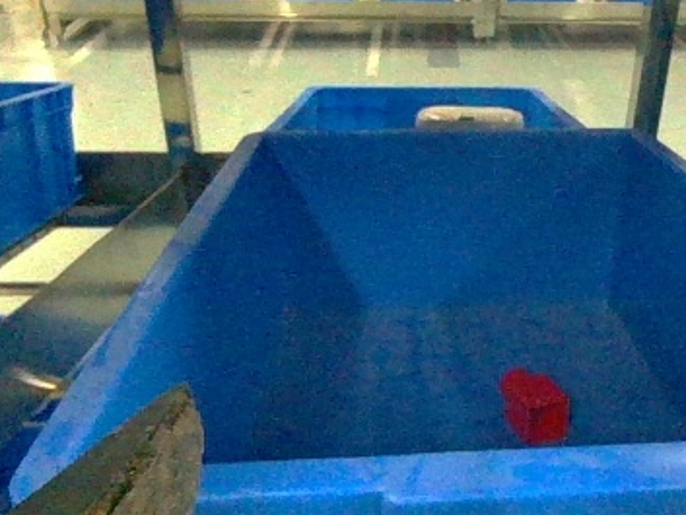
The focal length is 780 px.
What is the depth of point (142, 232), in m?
0.916
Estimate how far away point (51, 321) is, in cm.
68.5
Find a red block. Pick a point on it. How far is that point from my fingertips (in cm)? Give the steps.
Where the fingertips would meet: pixel (523, 415), depth ≈ 10.1 cm
Red block: pixel (535, 409), depth ≈ 53.4 cm
Forward = object depth - fingertip depth = 53.4 - 10.1 = 43.3 cm
Right of the fingertips ≈ 4.6 cm
Down from the fingertips ≈ 9.3 cm
Straight-line distance = √(forward² + right² + down²) = √(43.3² + 4.6² + 9.3²) = 44.5 cm
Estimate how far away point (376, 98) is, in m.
1.121
